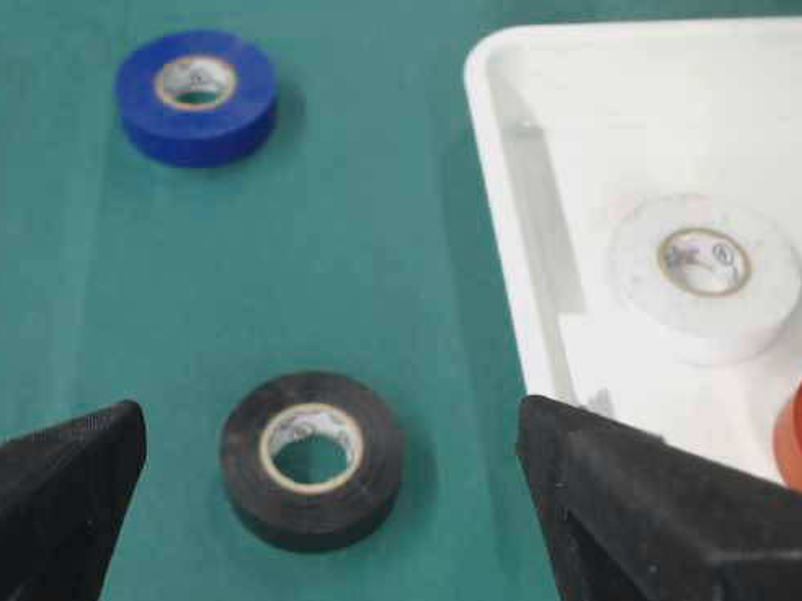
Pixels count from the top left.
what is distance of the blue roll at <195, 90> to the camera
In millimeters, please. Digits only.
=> 511
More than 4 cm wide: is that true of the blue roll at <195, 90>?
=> Yes
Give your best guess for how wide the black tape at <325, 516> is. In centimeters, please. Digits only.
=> 6.5
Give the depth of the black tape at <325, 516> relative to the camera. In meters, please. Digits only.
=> 0.370
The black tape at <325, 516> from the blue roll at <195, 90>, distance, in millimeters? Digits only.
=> 245
